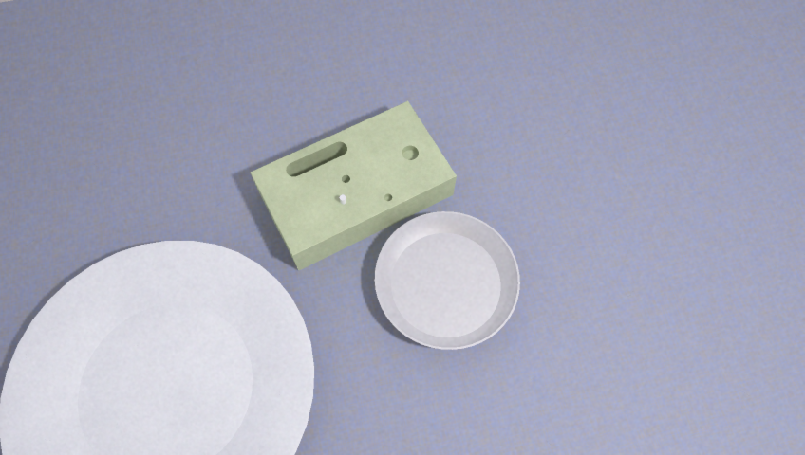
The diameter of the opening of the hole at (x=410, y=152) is 1.4 centimeters.
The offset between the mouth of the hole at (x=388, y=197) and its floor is 0.5 centimeters.
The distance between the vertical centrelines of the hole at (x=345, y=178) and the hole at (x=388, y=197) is 3.8 centimeters.
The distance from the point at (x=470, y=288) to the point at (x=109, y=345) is 28.0 centimeters.
